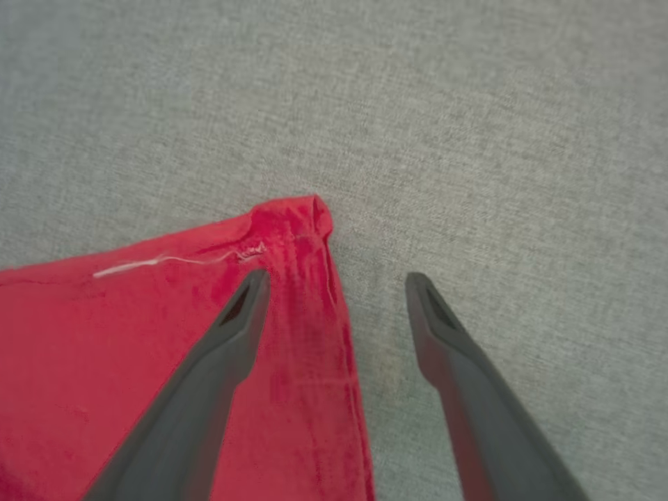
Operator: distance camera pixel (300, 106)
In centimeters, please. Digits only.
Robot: 12.8
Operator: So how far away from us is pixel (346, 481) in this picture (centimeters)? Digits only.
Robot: 12.4
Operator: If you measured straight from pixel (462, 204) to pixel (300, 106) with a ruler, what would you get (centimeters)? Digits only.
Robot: 7.0
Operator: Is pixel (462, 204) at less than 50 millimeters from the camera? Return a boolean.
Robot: False
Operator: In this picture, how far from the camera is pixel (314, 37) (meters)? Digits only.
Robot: 0.129
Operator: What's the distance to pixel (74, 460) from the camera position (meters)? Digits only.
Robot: 0.128
